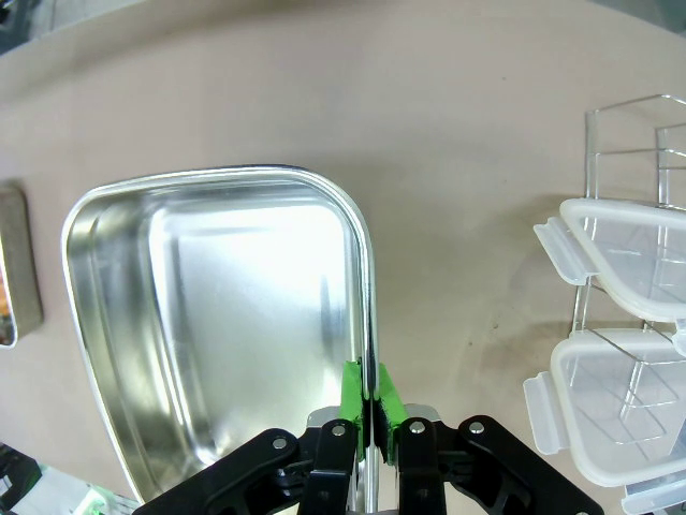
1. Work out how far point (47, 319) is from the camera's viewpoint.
Around 361 millimetres.
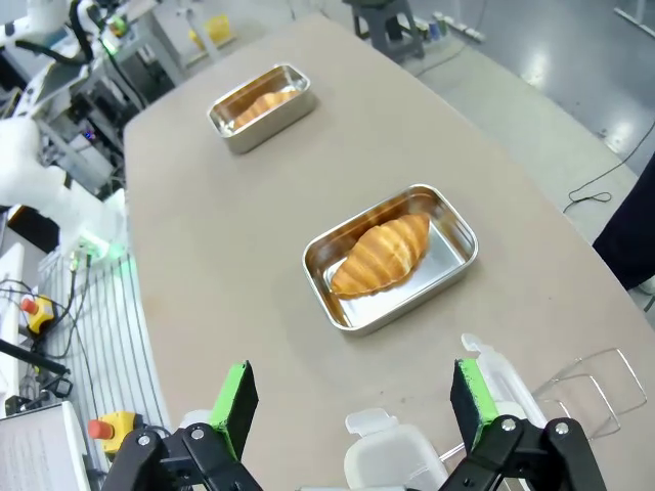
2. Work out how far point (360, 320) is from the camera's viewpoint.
Around 436 millimetres.
